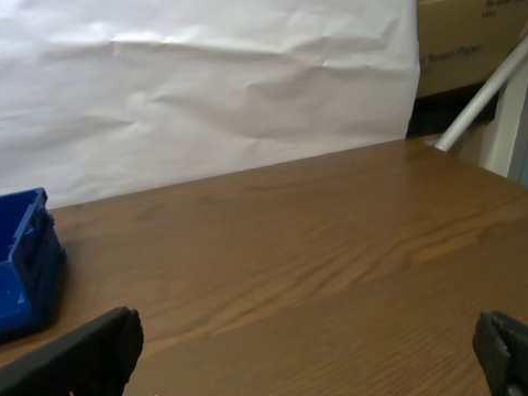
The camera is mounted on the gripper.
| TCP delta to the blue tray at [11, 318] (centimetres) | 26 left; 16 down; 14 forward |
